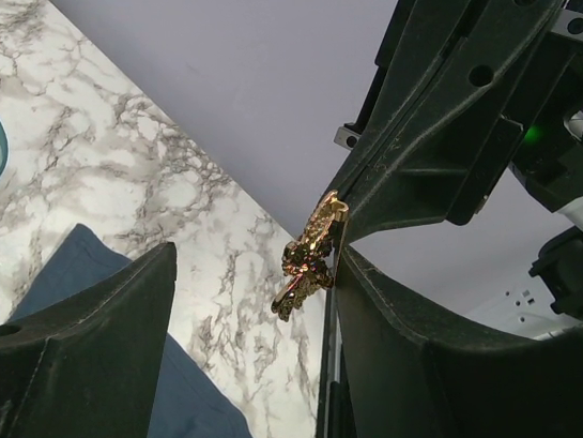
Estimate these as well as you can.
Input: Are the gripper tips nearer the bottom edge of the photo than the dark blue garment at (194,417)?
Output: No.
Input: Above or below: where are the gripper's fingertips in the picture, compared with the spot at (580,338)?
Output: Above.
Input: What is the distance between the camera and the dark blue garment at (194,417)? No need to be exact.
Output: Roughly 43 cm.
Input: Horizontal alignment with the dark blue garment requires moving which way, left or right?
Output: Left.
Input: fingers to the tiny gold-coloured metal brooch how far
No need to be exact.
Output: Roughly 3 cm.
